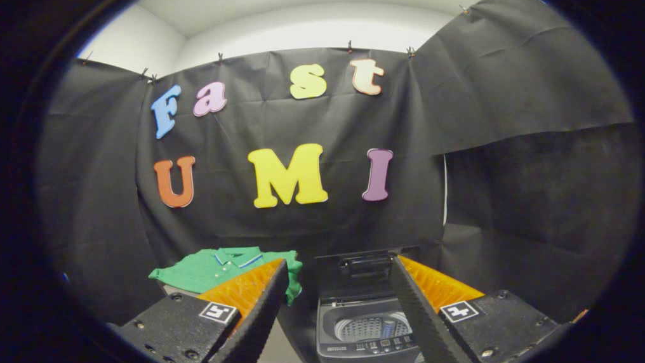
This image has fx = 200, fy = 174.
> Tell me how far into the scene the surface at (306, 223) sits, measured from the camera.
1.030 meters
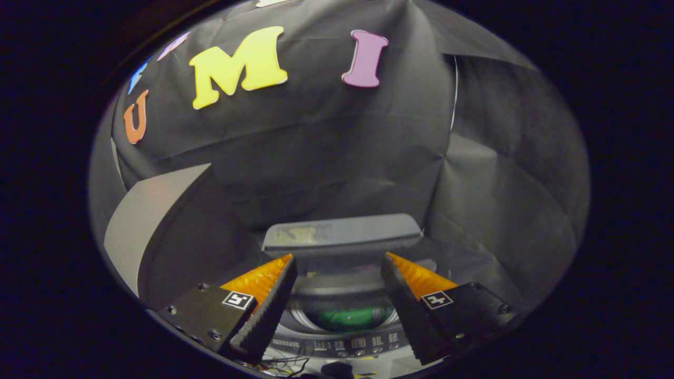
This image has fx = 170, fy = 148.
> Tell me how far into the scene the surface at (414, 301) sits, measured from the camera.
0.067 meters
